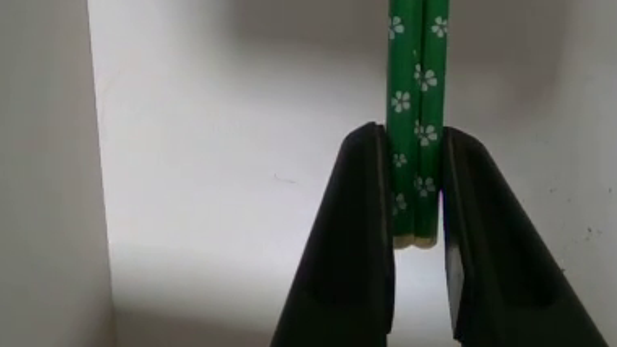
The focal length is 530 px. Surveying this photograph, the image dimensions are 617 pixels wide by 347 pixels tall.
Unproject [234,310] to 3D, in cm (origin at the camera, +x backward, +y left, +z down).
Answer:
(-20.4, 2.7, 5.1)

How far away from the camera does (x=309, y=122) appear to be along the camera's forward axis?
0.170m

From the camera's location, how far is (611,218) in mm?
159

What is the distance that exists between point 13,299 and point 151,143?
0.060 meters

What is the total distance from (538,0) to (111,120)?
0.456 feet

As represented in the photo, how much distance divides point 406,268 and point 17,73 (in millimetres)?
124

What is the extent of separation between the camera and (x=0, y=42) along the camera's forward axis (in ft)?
0.469

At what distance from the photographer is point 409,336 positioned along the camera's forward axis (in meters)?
0.180

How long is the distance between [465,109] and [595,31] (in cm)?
4.2

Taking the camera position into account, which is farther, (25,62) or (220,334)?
(220,334)

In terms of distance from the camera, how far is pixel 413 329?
0.179 meters

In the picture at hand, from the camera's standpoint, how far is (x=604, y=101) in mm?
146

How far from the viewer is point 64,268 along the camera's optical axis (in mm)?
185

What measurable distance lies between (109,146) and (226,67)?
0.052m

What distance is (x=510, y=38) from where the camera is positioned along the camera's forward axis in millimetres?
145

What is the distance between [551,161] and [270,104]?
0.294ft

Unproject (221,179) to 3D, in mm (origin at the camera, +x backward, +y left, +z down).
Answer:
(-185, 29, 2)

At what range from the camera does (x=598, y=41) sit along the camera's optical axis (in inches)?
5.53

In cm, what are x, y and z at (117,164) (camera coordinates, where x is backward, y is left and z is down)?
(-19.0, 6.4, -0.3)

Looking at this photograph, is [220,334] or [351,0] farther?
[220,334]
